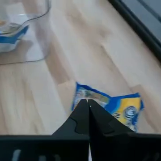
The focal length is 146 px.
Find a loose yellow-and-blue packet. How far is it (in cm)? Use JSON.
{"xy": [110, 106], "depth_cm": 23.7}
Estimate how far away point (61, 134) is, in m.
0.059
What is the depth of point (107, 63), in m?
0.313
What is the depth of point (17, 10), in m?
0.385
